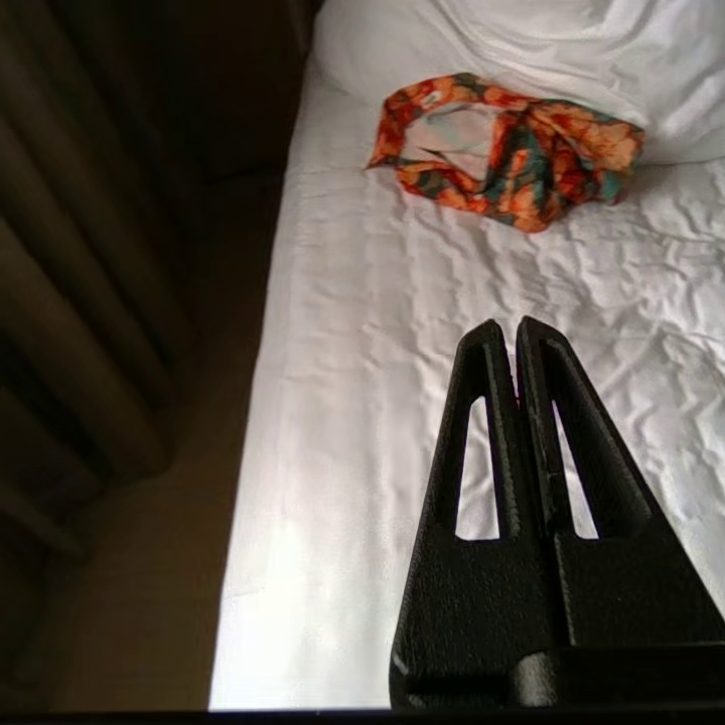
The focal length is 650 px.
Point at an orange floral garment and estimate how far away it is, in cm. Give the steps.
Location: (553, 154)
Opposite edges: (483, 215), (522, 95)
Span in pixels = sqrt((522 - 483)**2 + (215 - 95)**2) = 126 px
Real span ~ 19.7 cm
Distance = focal length * real span / span in pixels = 650 * 19.7 / 126 = 101.6 cm
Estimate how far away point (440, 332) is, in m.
0.887
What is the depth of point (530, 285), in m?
0.928
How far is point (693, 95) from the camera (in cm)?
98.8
